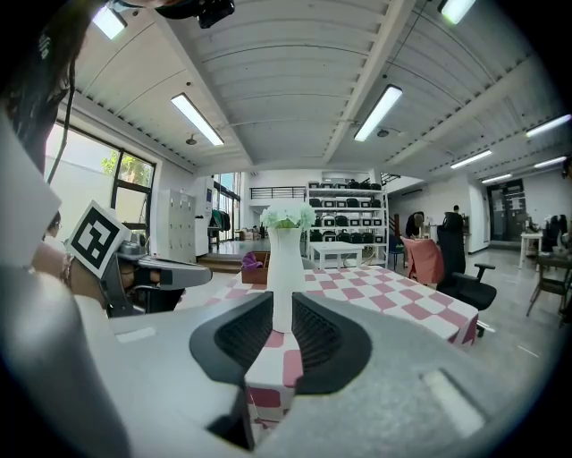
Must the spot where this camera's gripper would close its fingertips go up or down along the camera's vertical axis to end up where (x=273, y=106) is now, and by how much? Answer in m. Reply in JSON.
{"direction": "up", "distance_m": 1.896}

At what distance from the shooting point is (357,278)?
54.3 cm

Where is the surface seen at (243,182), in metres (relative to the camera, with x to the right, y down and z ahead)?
(-1.524, -1.691, 4.969)

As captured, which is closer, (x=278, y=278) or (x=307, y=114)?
(x=278, y=278)

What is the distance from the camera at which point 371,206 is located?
283.9cm

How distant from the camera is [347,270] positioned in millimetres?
661

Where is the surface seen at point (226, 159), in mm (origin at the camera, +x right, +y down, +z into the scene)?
(-1537, -1803, 3311)

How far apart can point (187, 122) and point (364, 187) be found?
3916 millimetres

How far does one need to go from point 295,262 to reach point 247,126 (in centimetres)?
274.1

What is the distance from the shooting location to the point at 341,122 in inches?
72.74

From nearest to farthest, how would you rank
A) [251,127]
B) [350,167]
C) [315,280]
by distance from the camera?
[315,280]
[251,127]
[350,167]

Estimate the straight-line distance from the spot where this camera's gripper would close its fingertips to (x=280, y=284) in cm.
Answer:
17.2

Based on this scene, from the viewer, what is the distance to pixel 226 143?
8.414 feet

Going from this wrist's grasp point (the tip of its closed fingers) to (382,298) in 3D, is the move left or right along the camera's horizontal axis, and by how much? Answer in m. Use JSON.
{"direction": "right", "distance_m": 0.328}

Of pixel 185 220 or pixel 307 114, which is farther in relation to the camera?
pixel 185 220

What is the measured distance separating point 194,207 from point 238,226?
2223mm

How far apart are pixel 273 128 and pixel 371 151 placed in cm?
242.5

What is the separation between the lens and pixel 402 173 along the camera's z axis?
3102 mm

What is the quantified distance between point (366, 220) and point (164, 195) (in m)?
4.49

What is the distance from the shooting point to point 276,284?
0.27 meters

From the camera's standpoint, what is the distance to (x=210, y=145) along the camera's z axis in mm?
2548

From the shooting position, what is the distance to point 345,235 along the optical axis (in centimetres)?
287.0

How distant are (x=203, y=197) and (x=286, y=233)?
475.1 centimetres

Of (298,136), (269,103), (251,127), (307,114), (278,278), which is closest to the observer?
(278,278)

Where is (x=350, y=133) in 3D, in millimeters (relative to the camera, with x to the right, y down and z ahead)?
(1358, -1842, 2224)

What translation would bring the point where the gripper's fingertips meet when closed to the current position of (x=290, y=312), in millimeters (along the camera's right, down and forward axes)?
(22, 129, 148)

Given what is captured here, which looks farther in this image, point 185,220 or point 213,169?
point 213,169
